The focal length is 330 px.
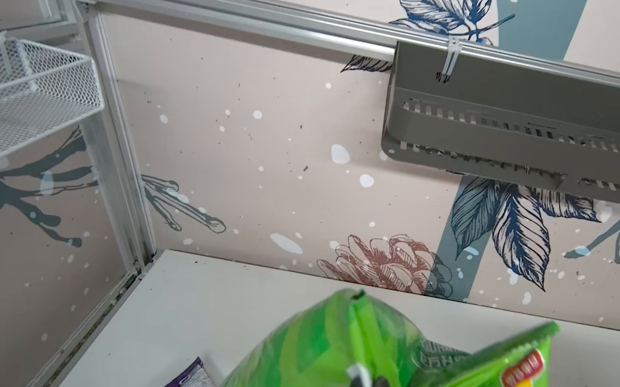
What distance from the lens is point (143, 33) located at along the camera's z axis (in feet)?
1.643

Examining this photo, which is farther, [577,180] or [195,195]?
[195,195]

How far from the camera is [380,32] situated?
387mm

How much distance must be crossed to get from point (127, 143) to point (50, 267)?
0.196 meters

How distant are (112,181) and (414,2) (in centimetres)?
52.7

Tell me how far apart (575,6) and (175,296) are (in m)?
0.701

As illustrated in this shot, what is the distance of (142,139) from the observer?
1.934 ft

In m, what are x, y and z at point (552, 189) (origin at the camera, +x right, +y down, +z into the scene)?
(0.259, -0.004, 0.317)

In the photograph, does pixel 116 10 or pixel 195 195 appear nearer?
pixel 116 10

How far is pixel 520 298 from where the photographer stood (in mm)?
593

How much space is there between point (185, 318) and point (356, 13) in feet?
1.624

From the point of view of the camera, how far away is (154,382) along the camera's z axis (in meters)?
0.488

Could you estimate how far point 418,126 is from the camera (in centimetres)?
31.0

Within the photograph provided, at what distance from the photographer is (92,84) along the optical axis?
15.93 inches

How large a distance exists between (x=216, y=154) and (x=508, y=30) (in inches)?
18.10

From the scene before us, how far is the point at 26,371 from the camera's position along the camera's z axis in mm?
527

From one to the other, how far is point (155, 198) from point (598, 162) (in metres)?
0.656

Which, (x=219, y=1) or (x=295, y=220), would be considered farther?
(x=295, y=220)

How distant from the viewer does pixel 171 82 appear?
0.530 m

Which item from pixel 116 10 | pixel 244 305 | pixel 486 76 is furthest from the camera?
pixel 244 305

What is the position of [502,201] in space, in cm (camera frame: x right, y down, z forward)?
(32.4, 1.3, 51.1)

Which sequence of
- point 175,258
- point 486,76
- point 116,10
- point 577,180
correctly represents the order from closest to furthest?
point 577,180 < point 486,76 < point 116,10 < point 175,258

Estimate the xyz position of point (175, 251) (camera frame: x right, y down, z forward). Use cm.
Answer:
(-24.7, 10.4, 68.7)
